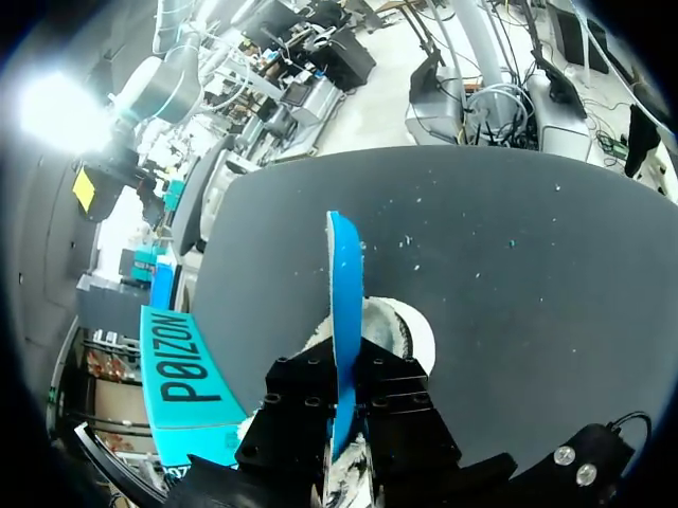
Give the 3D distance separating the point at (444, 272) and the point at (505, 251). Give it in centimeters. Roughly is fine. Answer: 5
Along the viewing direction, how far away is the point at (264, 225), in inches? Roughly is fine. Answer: 13
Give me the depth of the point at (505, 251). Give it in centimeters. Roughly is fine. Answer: 13
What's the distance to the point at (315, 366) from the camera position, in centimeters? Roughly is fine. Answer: 8
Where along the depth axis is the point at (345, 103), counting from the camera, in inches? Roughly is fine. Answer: 63
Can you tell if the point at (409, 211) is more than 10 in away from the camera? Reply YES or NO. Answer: NO
